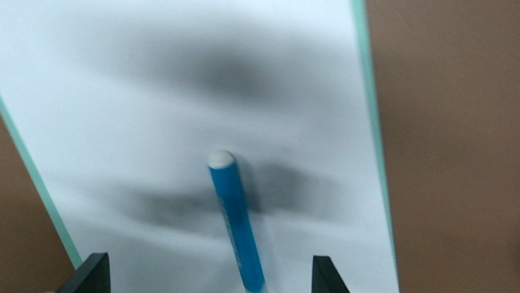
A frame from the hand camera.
Input: Operator check: the blue marker seen at (236,227) left or right of TCP?
[A] right
[B] left
Output: [A]
